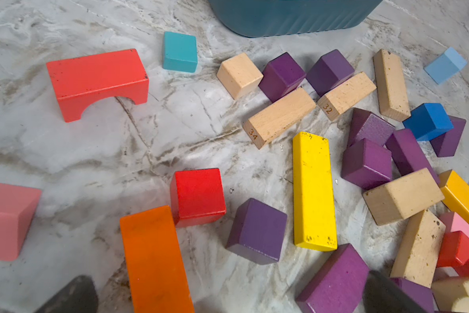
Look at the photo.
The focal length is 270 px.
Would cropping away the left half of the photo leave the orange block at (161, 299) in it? no
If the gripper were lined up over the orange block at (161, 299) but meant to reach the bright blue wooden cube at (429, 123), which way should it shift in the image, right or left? right
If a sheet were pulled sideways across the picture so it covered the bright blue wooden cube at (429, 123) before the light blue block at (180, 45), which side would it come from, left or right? right
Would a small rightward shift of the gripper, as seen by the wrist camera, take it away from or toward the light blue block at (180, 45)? away from
